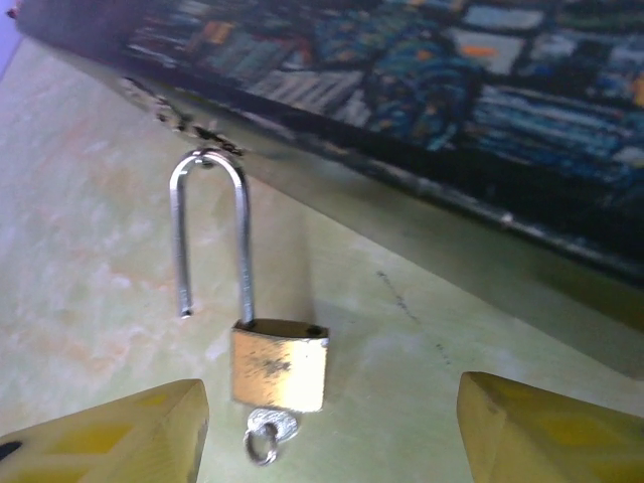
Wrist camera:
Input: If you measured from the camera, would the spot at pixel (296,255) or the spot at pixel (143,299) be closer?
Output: The spot at pixel (296,255)
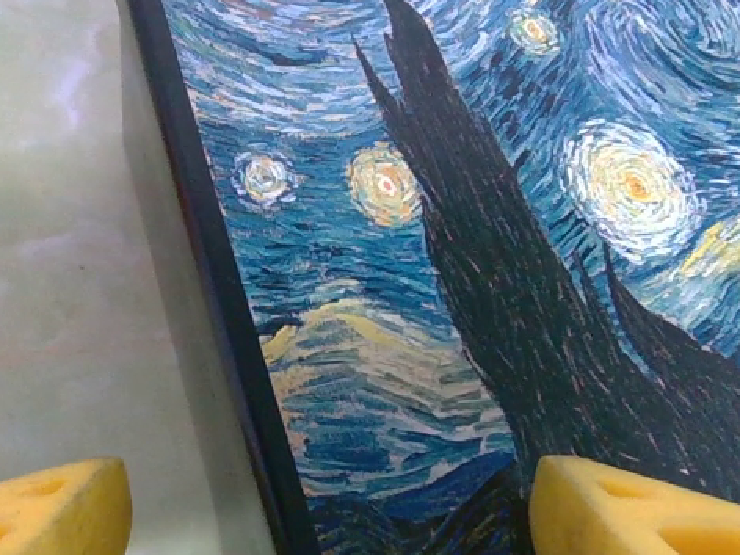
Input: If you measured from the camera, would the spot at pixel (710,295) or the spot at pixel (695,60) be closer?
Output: The spot at pixel (710,295)
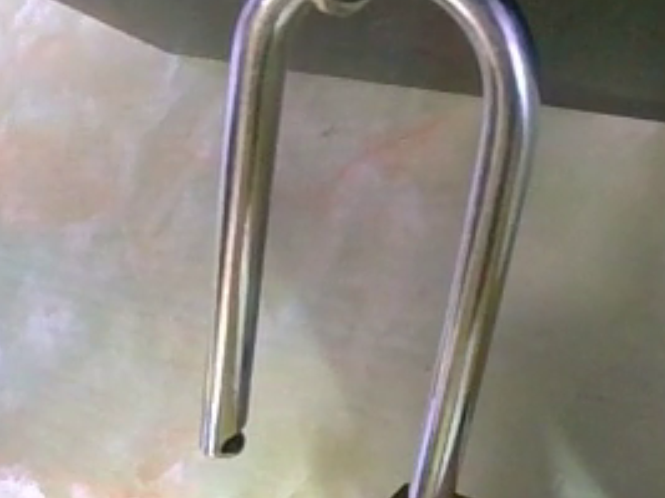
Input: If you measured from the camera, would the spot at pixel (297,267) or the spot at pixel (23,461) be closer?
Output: The spot at pixel (297,267)
